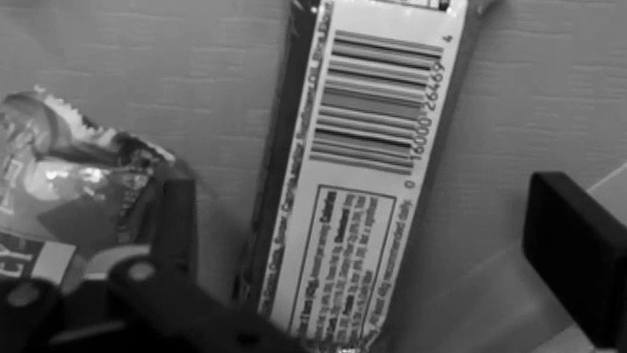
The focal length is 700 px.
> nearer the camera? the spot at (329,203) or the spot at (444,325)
the spot at (329,203)
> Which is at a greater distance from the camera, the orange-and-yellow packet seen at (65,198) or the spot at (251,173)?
the spot at (251,173)
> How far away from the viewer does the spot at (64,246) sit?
approximately 17.0 cm
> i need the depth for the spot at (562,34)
approximately 18.3 cm
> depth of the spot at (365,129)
approximately 16.7 cm
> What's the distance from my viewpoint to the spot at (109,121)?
approximately 18.5 cm
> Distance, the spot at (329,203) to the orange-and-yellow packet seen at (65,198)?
approximately 6.5 cm
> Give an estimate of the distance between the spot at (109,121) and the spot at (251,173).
approximately 4.1 cm
